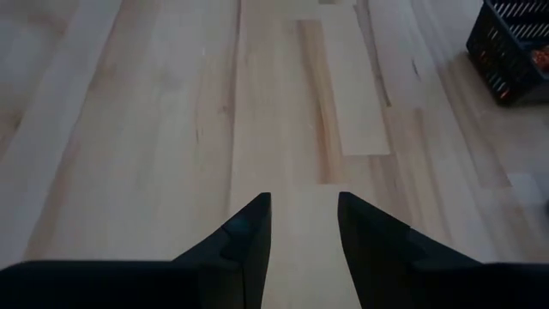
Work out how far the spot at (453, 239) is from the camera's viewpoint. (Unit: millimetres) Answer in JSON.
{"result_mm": 208}
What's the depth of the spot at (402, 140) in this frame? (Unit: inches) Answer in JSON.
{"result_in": 9.7}
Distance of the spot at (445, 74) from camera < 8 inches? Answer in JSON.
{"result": false}
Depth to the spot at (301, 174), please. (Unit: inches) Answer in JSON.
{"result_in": 9.0}
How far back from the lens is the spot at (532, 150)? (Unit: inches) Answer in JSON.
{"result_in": 9.8}
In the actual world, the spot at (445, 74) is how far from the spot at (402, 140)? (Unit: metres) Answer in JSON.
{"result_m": 0.103}
